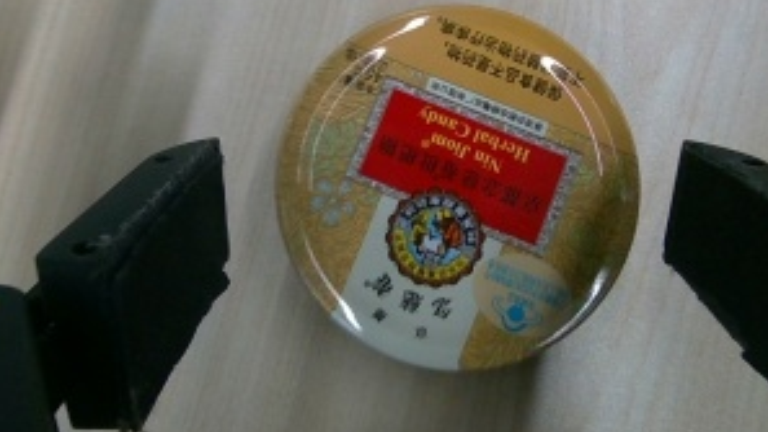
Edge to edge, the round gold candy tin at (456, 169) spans 7.0 centimeters.
